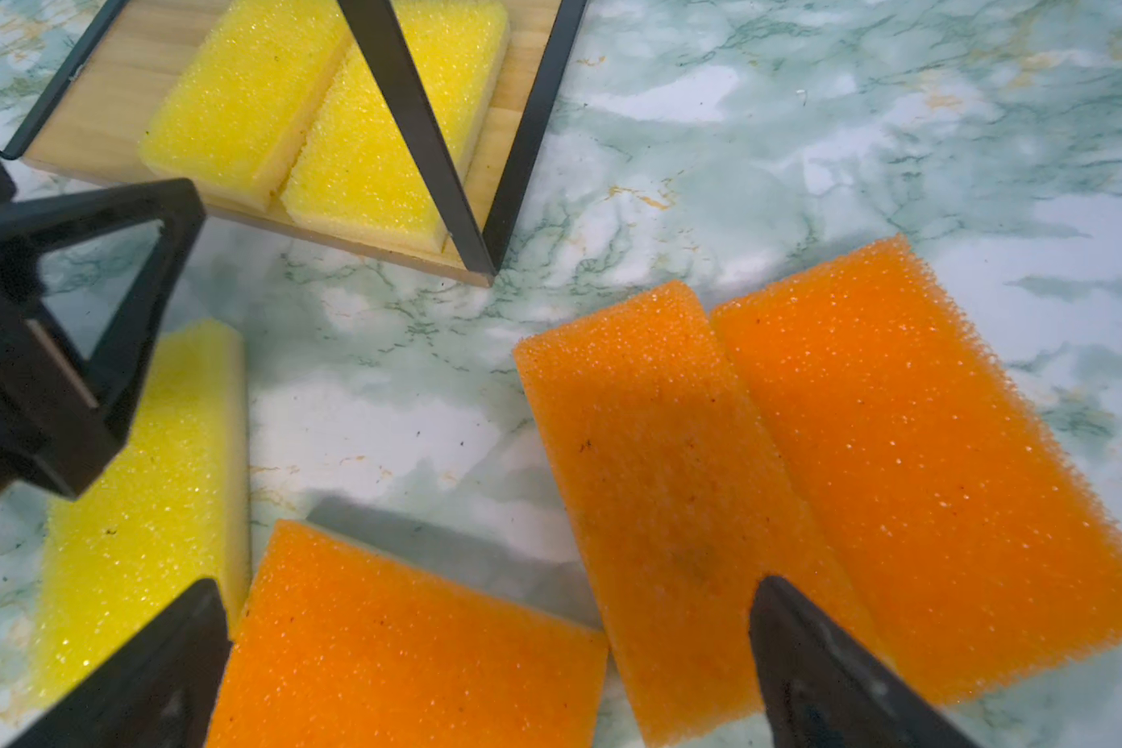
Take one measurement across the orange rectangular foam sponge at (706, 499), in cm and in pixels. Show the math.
Physical size ≈ 6.5 cm
Edges: (580, 549), (784, 469)
Size in the image = √((784 - 580)² + (549 - 469)²) = 219 px
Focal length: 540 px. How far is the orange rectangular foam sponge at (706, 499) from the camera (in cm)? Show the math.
Distance from the camera = focal length × physical size / size in the image = 540 × 6.5 / 219 = 16.0 cm
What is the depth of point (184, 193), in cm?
17.2
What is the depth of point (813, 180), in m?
0.219
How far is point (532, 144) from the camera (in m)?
0.236
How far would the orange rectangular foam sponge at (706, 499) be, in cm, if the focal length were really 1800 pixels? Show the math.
Distance from the camera = focal length × physical size / size in the image = 1800 × 6.5 / 219 = 53.4 cm
